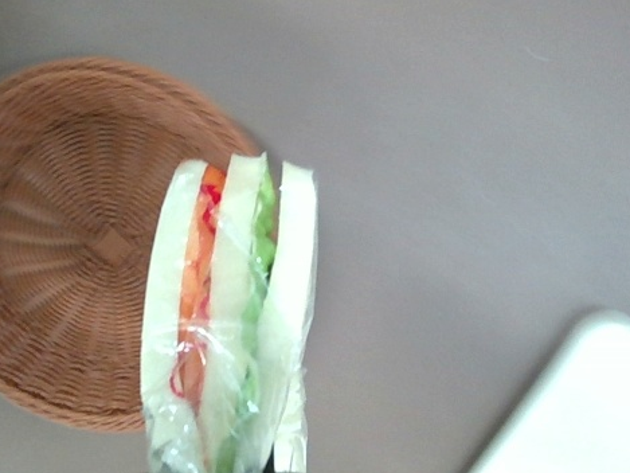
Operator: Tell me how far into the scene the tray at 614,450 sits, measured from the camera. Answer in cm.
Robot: 47.0 cm
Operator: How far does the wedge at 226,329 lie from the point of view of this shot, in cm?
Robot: 13.4 cm
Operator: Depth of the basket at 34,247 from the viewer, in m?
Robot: 0.428 m
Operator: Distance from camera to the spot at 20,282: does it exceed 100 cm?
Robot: no
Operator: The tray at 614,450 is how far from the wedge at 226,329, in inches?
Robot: 18.6 in
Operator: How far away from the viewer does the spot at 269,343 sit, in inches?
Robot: 5.4 in
